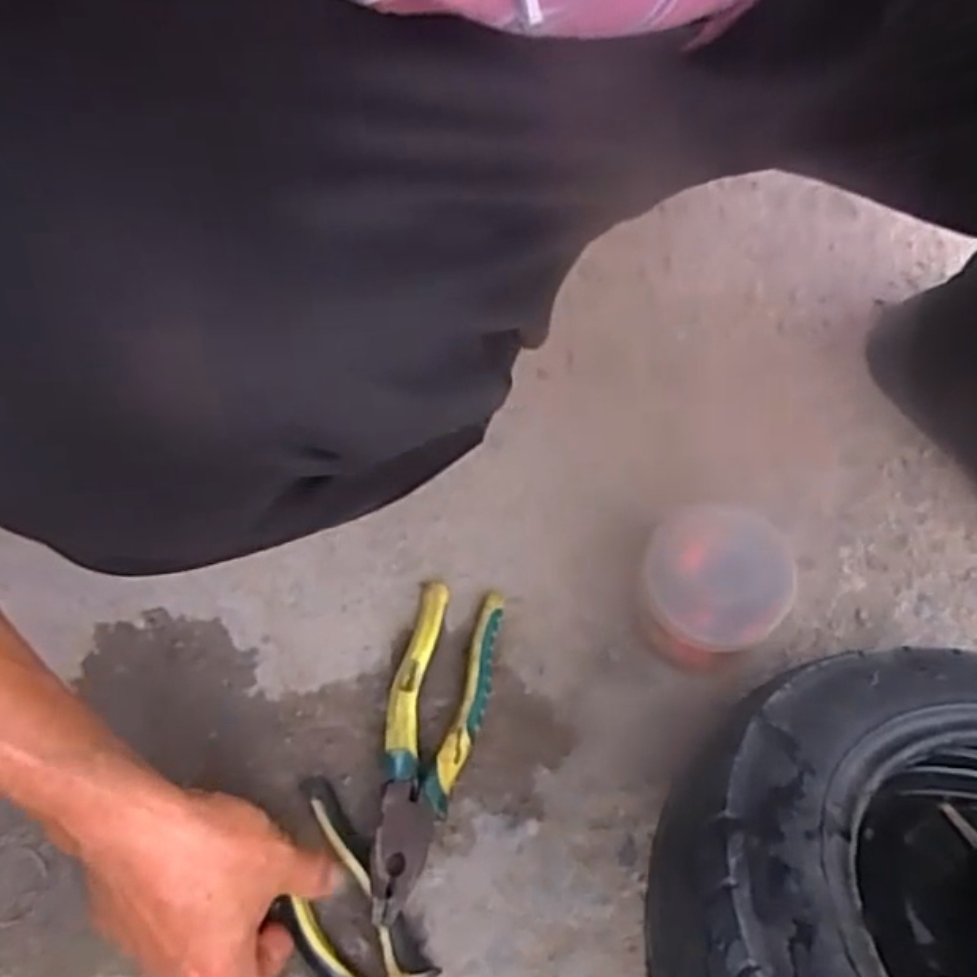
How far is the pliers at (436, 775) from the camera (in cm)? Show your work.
Opposite edges: (447, 588), (375, 923)
Physical span parallel to the image plane ≈ 19.5 cm
Span in pixels = √((447 - 375)² + (923 - 588)²) = 343 px
Focal length ≈ 900 px
Distance = focal length · physical span / span in pixels = 900 · 19.5 / 343 = 51.2 cm
